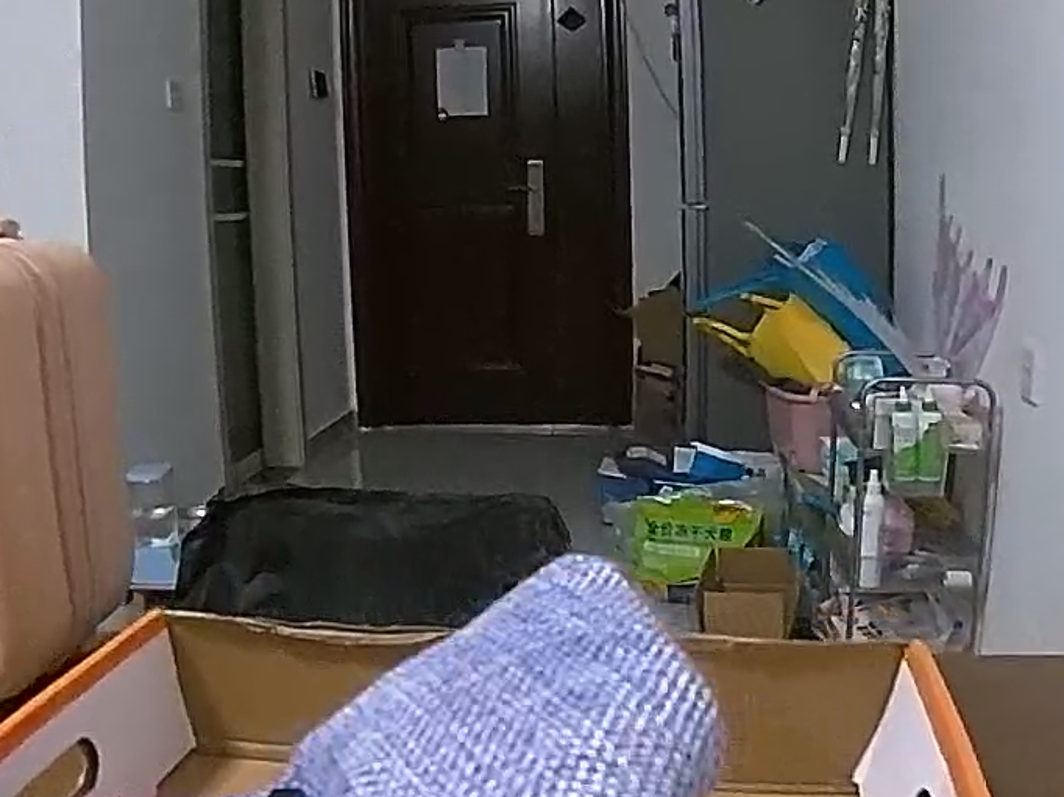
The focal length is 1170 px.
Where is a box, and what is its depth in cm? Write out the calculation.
Pixel: (749, 585)
Edge pixels: (698, 592), (798, 592)
Apparent size = 798 - 698 = 100 px
True size ≈ 19.4 cm
Distance from the camera = focal length * true size / apparent size = 1170 * 19.4 / 100 = 227.0 cm
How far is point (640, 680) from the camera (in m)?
0.134
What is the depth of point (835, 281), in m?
2.494
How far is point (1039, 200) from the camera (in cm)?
164.2
